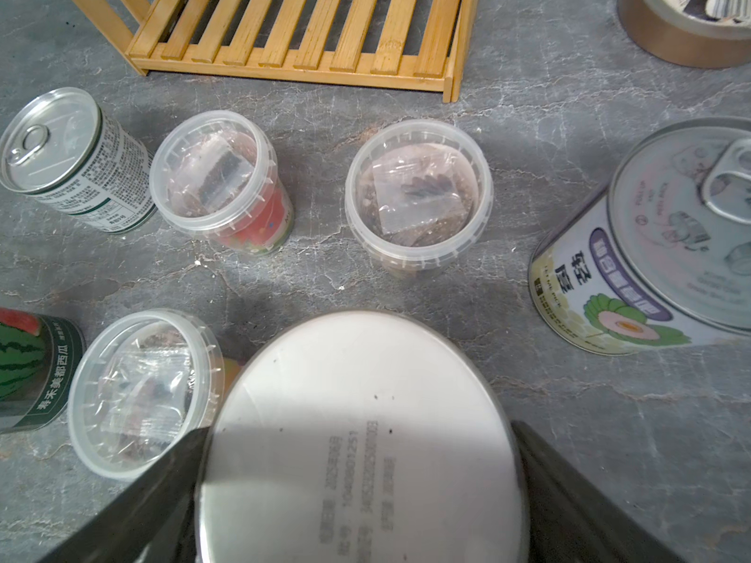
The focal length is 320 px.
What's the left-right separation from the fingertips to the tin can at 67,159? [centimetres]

18.7 cm to the left.

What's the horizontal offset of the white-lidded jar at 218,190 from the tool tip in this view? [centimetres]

7.7 cm to the left.

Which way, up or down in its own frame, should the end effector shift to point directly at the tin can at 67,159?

Up.

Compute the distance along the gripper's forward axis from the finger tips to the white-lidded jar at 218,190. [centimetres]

11.0 cm.

